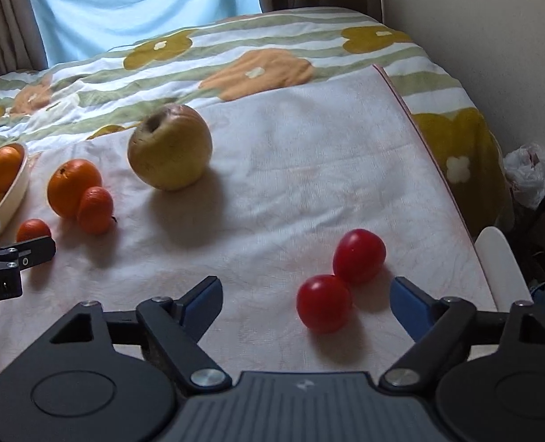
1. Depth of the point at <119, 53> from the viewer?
Approx. 1.032 m.
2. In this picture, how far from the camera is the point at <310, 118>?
Approx. 0.313 m.
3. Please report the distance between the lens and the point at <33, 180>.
Approx. 0.329 m.
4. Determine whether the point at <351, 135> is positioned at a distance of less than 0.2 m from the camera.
No.
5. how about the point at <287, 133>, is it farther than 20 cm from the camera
Yes.
